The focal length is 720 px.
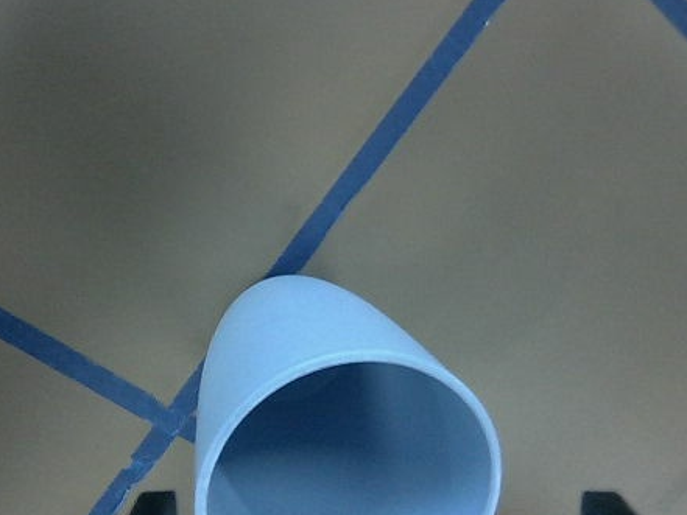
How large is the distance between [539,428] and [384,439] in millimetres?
101

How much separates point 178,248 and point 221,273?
1.8cm

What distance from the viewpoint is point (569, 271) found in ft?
0.981

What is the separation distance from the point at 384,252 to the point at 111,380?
11.3cm

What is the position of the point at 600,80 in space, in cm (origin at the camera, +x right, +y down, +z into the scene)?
(9.8, -6.8, 27.9)

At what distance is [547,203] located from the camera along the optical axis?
28.8cm

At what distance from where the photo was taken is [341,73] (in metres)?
0.255

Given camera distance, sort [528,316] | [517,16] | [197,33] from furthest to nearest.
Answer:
1. [528,316]
2. [517,16]
3. [197,33]

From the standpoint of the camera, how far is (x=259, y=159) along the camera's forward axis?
0.257 m

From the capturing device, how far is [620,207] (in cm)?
29.6

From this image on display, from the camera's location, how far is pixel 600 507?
14.0 cm

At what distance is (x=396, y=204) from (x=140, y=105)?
99mm

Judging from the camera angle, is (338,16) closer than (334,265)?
Yes

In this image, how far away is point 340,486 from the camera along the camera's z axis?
0.243 m

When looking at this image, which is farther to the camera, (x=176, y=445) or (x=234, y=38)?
(x=176, y=445)

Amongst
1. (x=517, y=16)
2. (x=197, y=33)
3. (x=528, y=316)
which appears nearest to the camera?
(x=197, y=33)

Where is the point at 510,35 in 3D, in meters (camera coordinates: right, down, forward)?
(0.061, -0.081, 0.266)

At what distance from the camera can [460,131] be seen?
272 millimetres

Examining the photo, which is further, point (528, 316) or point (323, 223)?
point (528, 316)

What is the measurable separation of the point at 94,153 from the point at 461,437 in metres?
0.151

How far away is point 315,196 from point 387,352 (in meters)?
0.103

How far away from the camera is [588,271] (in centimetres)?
30.1

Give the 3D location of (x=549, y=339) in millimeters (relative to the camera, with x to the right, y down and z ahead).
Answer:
(86, 35, 306)
